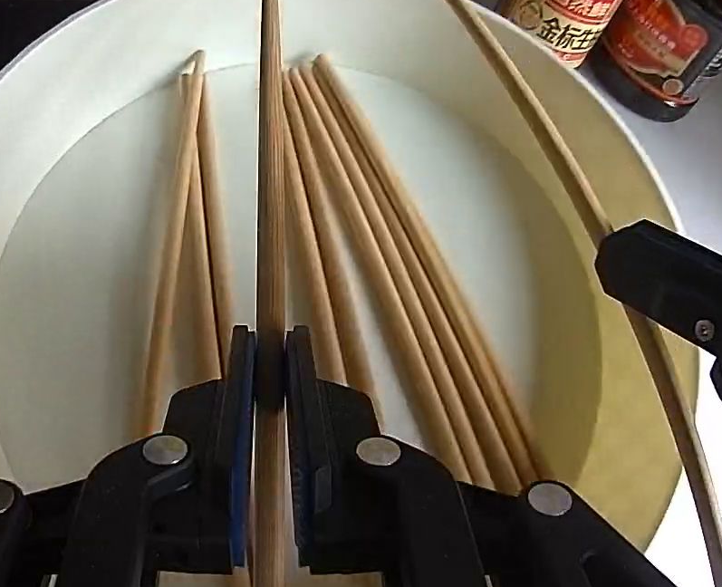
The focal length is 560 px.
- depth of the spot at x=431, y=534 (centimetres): 7
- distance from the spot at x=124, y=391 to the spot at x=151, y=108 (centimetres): 13
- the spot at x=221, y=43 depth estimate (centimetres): 23
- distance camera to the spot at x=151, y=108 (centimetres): 23
